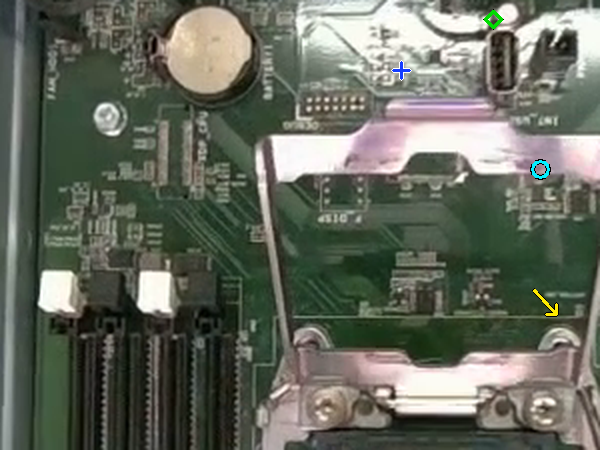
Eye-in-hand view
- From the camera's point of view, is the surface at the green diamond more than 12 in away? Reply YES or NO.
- NO.
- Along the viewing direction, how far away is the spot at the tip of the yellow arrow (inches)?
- 6.7 in.
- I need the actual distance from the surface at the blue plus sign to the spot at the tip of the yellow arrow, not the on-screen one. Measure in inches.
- 2.6 in.
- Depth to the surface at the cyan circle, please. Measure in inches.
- 6.7 in.
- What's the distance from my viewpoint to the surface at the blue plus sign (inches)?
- 7.1 in.
